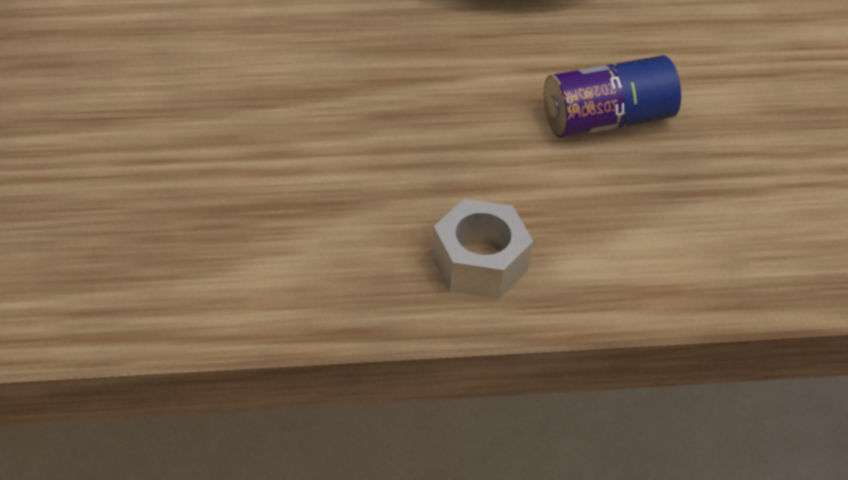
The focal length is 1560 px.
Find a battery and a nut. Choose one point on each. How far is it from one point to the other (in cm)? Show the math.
Battery: pixel (612, 96), depth ≈ 62.1 cm
Nut: pixel (486, 230), depth ≈ 58.9 cm
Difference in the image plane ≈ 7.4 cm
Depth difference = 62.1 - 58.9 = 3.2 cm
Straight-line distance = √(difference in the image plane² + depth difference²) = √(7.4² + 3.2²) = 8.1 cm
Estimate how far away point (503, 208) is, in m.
0.584
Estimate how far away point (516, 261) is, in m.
0.571
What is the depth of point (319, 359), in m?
0.555
